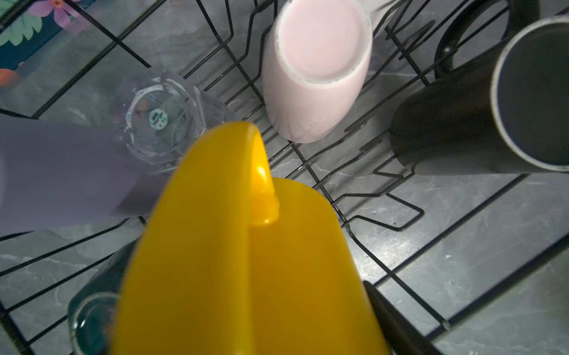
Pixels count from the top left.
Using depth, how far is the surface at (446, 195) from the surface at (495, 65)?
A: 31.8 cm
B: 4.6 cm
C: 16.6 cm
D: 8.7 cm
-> C
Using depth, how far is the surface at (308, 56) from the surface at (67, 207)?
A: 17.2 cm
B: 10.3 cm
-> A
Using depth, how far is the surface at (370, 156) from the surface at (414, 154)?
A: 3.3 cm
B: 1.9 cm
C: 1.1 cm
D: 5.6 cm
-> D
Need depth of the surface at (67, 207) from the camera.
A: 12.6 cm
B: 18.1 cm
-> A
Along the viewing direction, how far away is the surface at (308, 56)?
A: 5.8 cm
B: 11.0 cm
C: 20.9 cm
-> B
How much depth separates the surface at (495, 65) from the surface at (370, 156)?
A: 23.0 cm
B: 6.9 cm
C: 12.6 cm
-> C
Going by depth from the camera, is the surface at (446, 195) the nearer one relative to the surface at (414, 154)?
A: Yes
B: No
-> B
